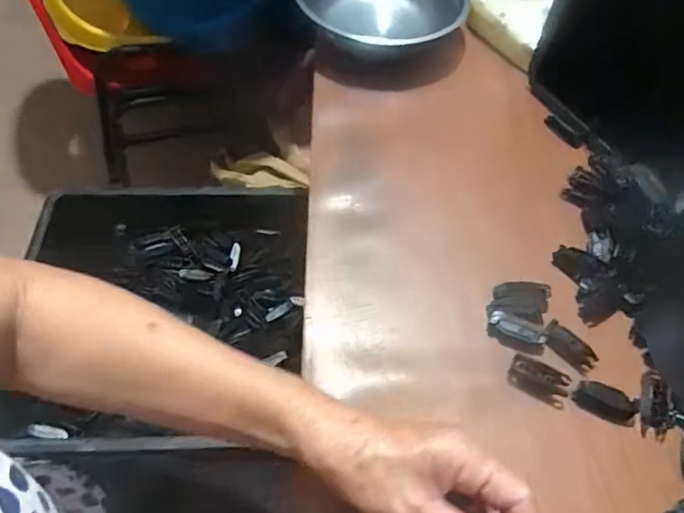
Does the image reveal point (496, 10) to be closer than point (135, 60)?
Yes

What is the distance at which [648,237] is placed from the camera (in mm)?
451

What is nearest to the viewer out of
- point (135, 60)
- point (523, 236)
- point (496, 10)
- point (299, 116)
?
point (523, 236)

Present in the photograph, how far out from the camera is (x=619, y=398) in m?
0.40

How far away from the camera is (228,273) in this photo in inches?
36.29

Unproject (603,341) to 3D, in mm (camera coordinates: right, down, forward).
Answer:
(227, 74, 441)

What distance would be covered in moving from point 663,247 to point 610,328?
86 millimetres

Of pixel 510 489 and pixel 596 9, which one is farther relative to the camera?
pixel 596 9

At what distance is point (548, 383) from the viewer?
0.41 metres

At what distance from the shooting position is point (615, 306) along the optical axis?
452 millimetres

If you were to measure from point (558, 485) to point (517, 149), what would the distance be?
0.34 m

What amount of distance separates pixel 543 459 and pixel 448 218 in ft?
0.78

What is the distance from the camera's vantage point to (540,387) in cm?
41.1

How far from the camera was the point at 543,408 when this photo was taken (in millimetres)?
409

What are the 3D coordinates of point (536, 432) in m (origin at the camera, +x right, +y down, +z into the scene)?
(0.153, 0.139, 0.403)

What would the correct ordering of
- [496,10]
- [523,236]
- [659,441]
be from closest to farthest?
[659,441], [523,236], [496,10]

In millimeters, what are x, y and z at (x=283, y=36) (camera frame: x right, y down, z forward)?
(-113, -429, 1034)

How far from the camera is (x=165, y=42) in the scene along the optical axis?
96.1 centimetres

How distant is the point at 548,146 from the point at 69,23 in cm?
80.8

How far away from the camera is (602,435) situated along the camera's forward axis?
0.40 meters

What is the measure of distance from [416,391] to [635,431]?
17.6 centimetres

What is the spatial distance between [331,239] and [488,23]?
0.37 meters

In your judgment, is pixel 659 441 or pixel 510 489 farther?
pixel 659 441
